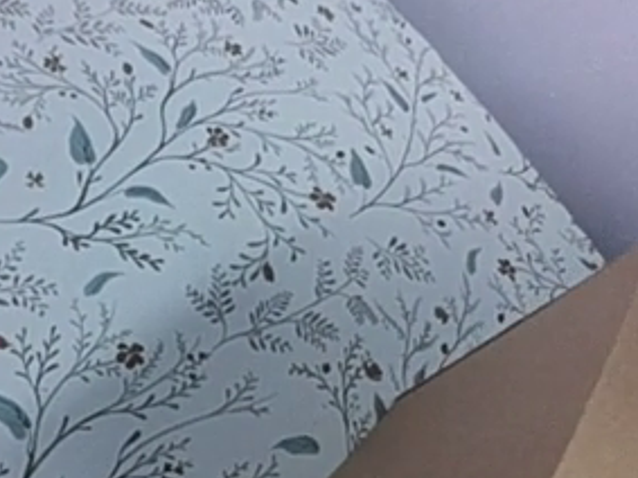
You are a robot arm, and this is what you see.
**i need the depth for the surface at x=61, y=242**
Approx. 35.5cm

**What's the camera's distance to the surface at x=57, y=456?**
Approx. 29.5cm

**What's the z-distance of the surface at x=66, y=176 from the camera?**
Approx. 37.8cm

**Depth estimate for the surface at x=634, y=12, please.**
Approx. 62.5cm

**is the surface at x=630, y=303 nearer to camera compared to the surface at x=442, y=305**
Yes

